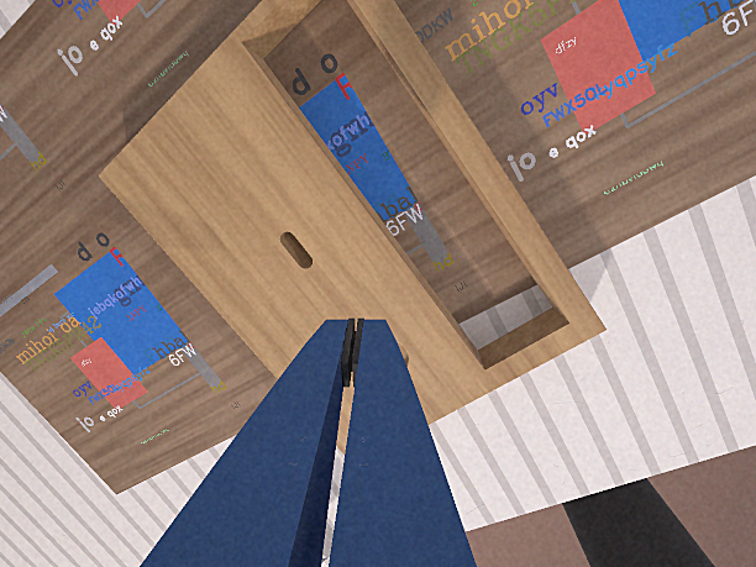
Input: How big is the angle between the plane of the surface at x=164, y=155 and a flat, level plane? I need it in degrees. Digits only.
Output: 0
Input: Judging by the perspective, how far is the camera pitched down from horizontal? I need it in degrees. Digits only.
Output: 71
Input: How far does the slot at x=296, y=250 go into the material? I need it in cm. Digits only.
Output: 1
